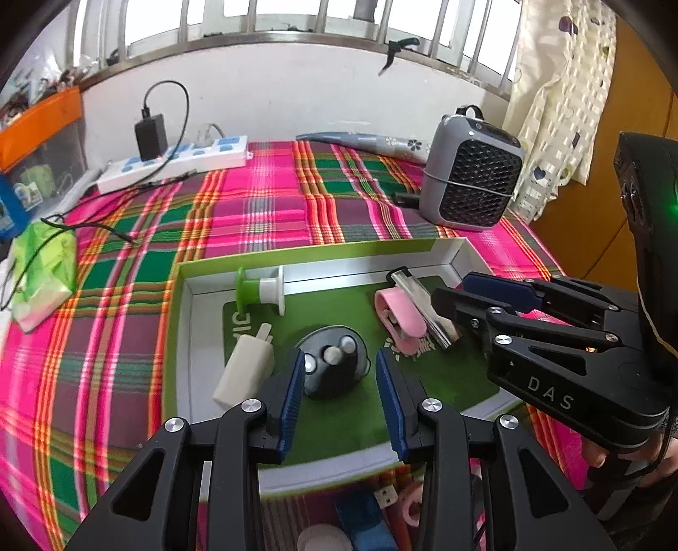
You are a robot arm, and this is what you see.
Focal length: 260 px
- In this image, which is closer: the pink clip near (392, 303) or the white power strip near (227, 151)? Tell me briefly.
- Going with the pink clip.
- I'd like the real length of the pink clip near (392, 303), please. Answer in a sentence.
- My estimate is 46 mm.
